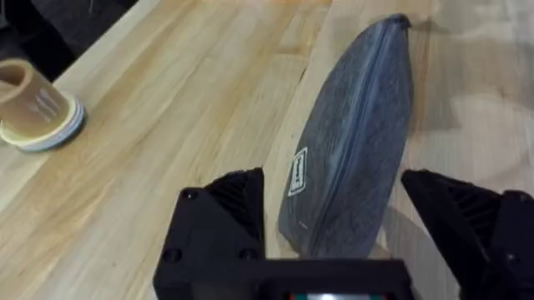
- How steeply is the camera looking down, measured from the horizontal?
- roughly 54°
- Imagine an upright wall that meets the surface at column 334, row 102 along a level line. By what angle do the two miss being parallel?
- roughly 33°
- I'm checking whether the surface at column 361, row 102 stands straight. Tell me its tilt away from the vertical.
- roughly 71°
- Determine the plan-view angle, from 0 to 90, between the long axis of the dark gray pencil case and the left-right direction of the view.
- roughly 65°
